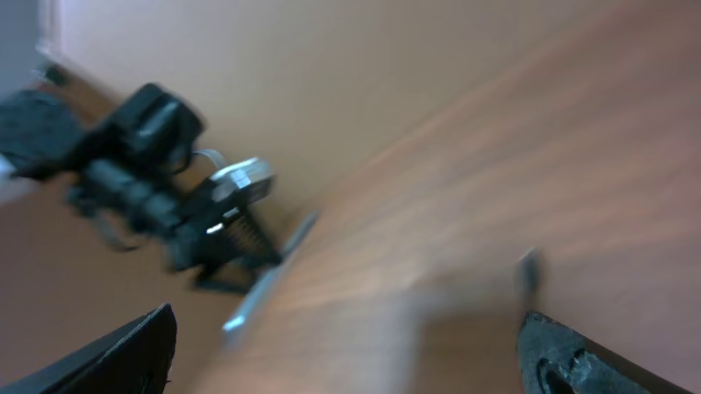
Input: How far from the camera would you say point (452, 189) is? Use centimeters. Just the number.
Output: 45.6
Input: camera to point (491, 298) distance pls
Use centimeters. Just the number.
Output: 30.0
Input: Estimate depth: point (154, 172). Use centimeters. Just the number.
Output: 32.8
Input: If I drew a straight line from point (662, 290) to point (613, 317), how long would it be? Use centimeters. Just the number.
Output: 3.0
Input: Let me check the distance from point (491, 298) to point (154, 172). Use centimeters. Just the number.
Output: 32.1
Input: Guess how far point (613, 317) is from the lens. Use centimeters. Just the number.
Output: 21.6
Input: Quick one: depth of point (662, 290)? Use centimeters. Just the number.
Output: 20.5
